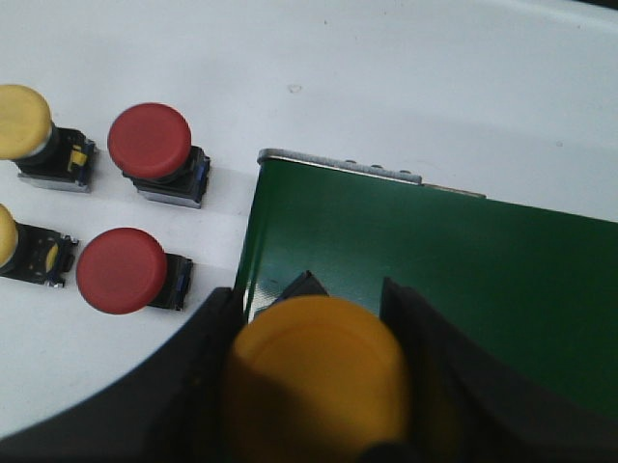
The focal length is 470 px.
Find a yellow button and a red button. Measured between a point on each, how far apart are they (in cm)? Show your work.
Yellow button: at (24, 110), depth ≈ 22.0 cm
Red button: at (123, 262), depth ≈ 20.7 cm
Gap across the image ≈ 8.5 cm
Depth gap = 22.0 - 20.7 = 1.3 cm
Total distance = √(gap across the image² + depth gap²) = √(8.5² + 1.3²) = 8.6 cm
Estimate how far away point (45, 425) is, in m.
0.065
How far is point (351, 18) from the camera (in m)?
0.329
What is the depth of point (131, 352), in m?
0.268
